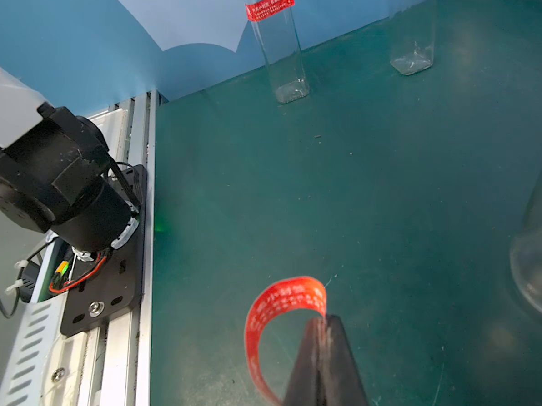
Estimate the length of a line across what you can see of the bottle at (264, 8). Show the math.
Real size: about 6.3 cm
Edges: (247, 13), (294, 0)
Size in pixels = sqrt((294 - 247)^2 + (13 - 0)^2) = 49 px
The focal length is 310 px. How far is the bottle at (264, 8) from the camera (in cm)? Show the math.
Depth = focal length * real size / size in pixels = 310 * 6.3 / 49 = 39.9 cm
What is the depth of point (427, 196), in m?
0.33
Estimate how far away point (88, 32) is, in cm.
51.7
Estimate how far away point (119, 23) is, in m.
0.52
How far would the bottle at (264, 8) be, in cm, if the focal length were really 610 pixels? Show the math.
Depth = focal length * real size / size in pixels = 610 * 6.3 / 49 = 78.4 cm
